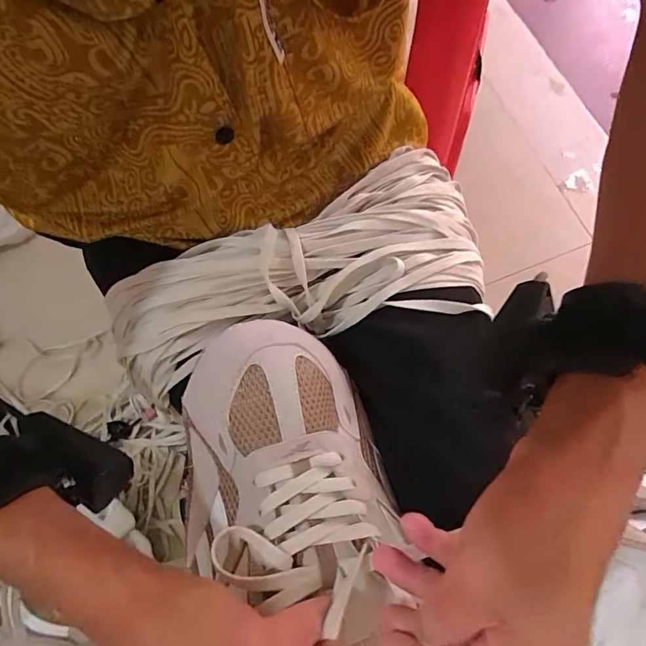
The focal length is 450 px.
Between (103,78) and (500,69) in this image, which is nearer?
(103,78)

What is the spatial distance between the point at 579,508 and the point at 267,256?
0.226m

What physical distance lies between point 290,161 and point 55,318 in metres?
0.600

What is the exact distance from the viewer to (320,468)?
26.6 centimetres

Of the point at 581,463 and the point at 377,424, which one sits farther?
the point at 377,424

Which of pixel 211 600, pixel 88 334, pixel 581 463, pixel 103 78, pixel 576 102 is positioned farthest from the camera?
pixel 576 102

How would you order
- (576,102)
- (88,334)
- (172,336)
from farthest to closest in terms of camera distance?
1. (576,102)
2. (88,334)
3. (172,336)

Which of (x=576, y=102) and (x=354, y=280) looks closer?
(x=354, y=280)

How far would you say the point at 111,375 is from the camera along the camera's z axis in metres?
0.687

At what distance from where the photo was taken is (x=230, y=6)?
21.3 cm

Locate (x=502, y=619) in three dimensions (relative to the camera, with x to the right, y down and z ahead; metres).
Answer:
(0.060, 0.099, 0.150)

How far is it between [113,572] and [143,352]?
0.158 m

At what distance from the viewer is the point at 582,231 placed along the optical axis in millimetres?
744

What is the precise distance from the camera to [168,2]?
210 millimetres

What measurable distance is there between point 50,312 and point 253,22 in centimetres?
69.9

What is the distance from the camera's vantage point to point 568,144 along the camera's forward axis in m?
0.795

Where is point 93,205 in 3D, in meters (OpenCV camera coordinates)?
(-0.164, -0.084, 0.319)

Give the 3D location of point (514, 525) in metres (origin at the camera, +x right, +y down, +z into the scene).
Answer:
(0.065, 0.068, 0.151)

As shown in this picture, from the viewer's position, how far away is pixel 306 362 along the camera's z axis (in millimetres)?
288

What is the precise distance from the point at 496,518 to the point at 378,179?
0.259 meters

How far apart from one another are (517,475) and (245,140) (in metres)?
0.243

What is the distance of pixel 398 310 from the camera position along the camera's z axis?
0.318 meters

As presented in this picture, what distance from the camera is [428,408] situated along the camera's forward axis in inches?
11.88
